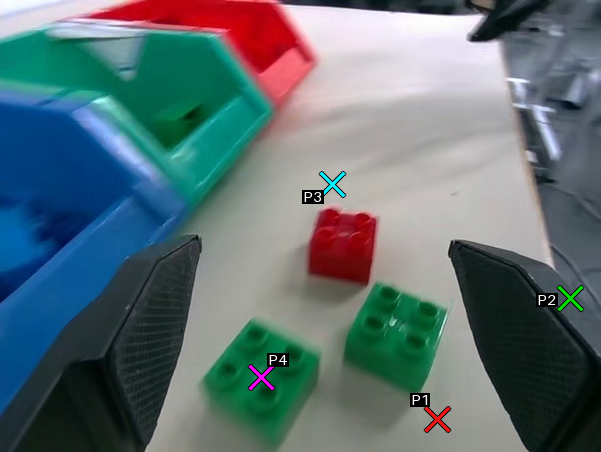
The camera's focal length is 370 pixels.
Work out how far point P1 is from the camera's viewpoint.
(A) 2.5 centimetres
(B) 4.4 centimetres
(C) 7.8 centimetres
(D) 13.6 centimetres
(D)

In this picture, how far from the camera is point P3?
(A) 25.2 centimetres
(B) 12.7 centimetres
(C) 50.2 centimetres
(A)

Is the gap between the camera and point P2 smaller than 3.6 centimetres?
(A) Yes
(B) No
(B)

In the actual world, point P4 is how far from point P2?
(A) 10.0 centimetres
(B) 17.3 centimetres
(A)

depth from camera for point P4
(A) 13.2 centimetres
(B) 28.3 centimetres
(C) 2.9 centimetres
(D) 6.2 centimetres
(A)

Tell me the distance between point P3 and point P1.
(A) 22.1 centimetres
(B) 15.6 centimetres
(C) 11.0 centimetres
(B)

